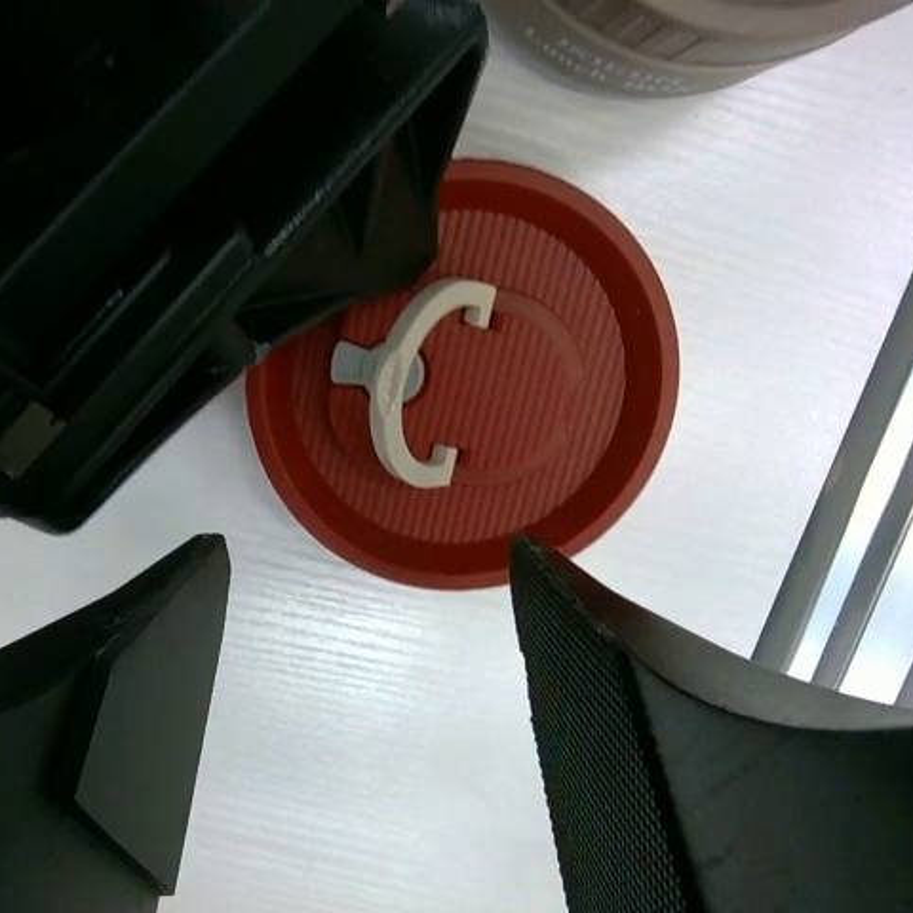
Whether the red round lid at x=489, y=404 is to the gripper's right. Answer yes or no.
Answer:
yes
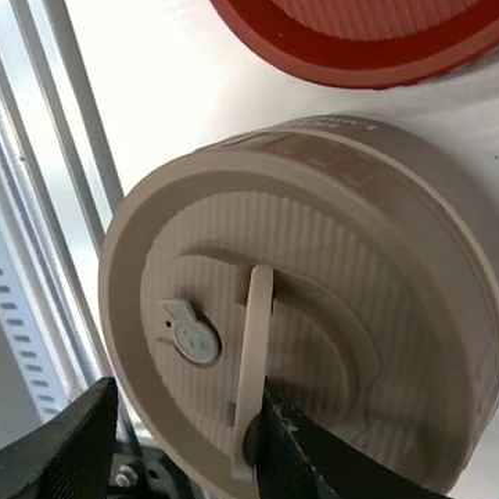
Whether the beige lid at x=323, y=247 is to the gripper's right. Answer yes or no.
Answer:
yes
